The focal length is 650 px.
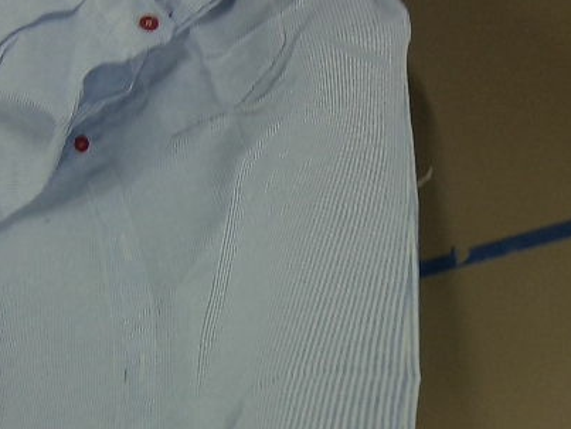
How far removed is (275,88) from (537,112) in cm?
16.0

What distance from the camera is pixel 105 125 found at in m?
0.467

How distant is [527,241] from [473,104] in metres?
0.088

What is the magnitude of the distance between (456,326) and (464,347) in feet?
0.048

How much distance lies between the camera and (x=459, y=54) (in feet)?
1.299

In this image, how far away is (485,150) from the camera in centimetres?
39.9

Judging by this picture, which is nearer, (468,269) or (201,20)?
(468,269)

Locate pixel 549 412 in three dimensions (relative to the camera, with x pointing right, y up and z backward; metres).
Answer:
(0.163, -0.123, -0.404)

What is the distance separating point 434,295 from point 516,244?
0.060 metres

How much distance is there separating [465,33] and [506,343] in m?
0.190

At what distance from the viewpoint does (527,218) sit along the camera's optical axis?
15.57 inches

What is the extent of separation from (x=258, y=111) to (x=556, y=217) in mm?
195

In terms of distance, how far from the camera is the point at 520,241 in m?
0.397

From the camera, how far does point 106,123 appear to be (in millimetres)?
467

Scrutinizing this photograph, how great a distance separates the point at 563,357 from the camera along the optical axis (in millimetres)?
397

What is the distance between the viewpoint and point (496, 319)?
1.341 ft

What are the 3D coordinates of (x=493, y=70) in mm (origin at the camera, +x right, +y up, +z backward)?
(121, 84, -390)

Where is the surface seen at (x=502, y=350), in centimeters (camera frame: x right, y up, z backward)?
(13.6, -8.5, -41.0)

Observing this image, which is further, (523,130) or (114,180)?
(114,180)

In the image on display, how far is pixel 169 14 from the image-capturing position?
0.446 meters
